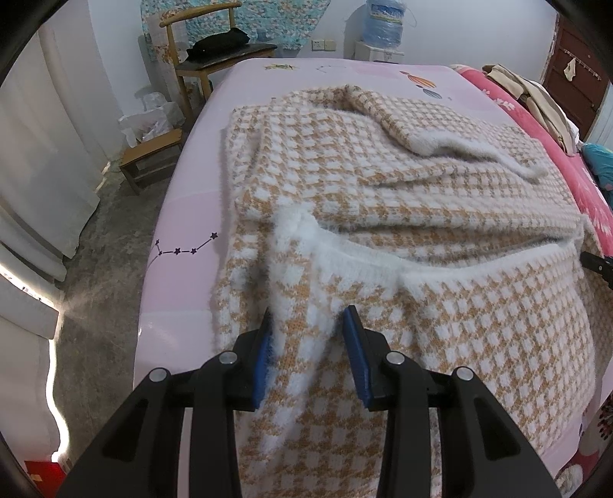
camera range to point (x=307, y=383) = 94 mm.
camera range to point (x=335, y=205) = 118 mm.
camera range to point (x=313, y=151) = 144 mm.
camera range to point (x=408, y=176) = 133 mm.
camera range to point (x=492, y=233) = 116 mm.
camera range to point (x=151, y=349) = 113 mm.
